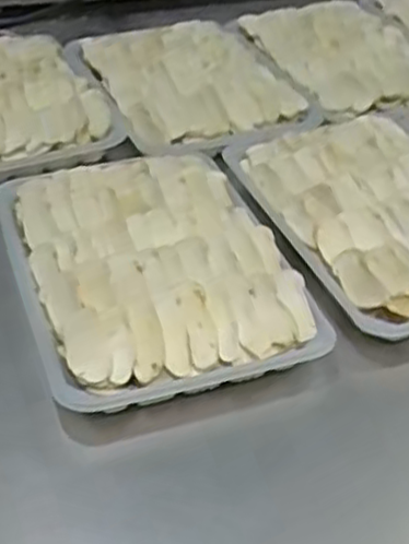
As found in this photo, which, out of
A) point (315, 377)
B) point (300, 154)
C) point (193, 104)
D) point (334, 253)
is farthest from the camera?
point (193, 104)

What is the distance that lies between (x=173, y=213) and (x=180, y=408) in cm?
14.7

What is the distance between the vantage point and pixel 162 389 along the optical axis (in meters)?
0.414

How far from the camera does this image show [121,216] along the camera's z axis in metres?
0.523

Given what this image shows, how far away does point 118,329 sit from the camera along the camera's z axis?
434 millimetres

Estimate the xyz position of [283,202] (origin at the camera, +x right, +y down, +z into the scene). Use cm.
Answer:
(5.6, -4.9, 55.9)

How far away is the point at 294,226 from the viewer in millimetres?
537

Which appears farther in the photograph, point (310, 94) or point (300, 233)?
point (310, 94)

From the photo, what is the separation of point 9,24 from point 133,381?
56.1 centimetres

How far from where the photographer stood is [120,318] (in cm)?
44.2

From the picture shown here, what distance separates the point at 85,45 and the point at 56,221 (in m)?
0.284

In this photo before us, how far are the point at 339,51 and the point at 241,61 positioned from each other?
11.0cm

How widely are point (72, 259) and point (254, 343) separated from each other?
0.128 m

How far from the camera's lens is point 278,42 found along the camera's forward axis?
77.9 cm

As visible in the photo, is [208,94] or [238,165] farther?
[208,94]

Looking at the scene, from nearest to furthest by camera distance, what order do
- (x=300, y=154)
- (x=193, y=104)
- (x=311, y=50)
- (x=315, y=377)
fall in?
(x=315, y=377)
(x=300, y=154)
(x=193, y=104)
(x=311, y=50)

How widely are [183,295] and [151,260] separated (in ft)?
0.134

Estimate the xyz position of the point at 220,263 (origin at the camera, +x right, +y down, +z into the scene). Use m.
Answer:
(0.010, -0.005, 0.478)

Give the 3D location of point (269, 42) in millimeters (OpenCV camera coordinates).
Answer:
(64, -225, 786)

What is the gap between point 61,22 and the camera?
872mm

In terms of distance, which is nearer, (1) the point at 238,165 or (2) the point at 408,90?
(1) the point at 238,165

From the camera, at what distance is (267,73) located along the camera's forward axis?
703 millimetres

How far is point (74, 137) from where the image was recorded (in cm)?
61.8
